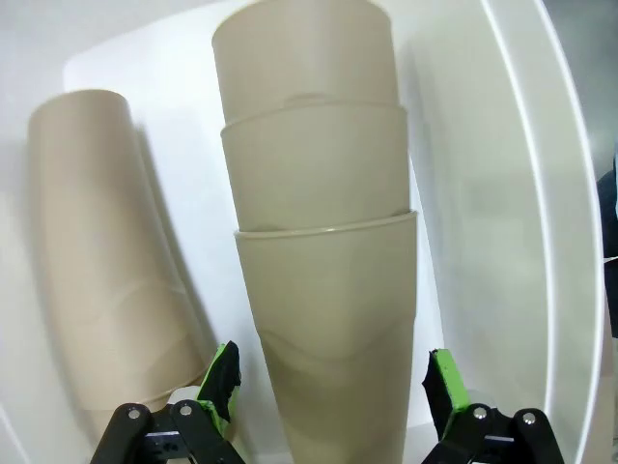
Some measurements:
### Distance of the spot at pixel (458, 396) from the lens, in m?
0.090m

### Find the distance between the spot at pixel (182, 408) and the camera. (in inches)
3.7in

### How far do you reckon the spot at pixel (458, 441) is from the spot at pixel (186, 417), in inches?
3.0in

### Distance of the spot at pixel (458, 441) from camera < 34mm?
no

